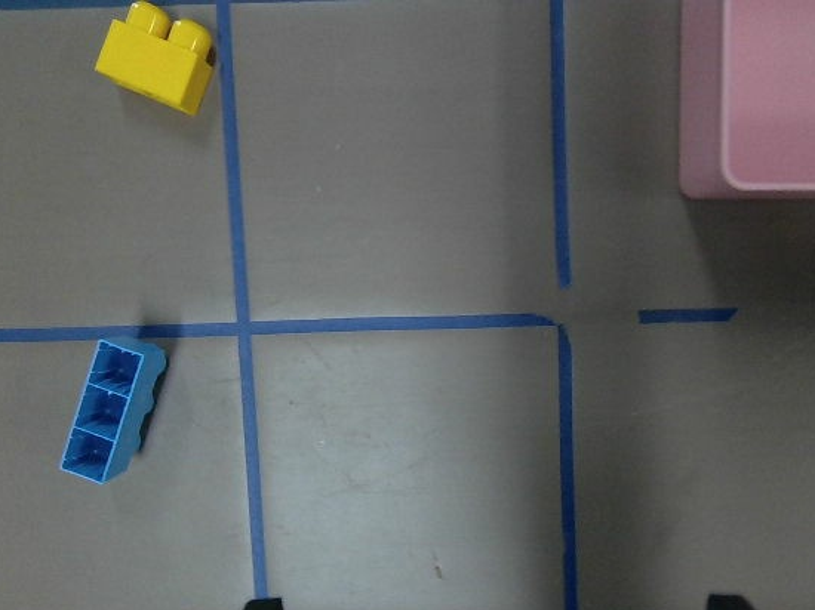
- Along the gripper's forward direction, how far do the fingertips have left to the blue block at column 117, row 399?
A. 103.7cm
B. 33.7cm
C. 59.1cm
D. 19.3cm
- B. 33.7cm
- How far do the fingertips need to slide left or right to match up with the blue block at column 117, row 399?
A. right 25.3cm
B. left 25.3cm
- B. left 25.3cm
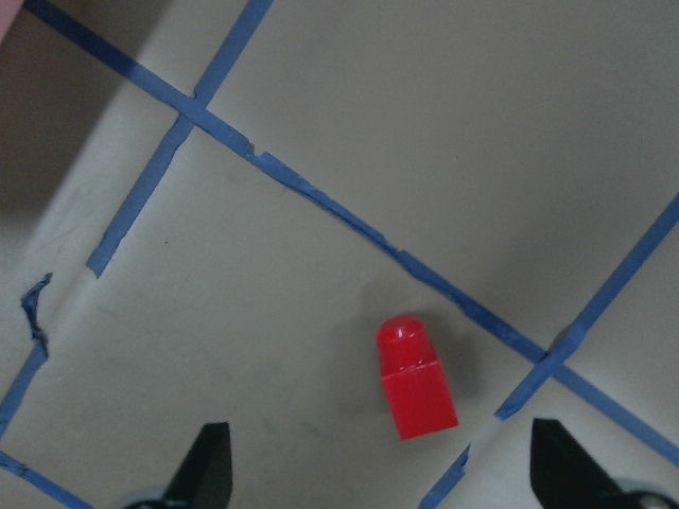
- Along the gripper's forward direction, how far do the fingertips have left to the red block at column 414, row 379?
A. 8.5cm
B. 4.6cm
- A. 8.5cm
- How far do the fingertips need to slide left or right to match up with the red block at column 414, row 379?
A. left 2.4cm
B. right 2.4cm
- B. right 2.4cm
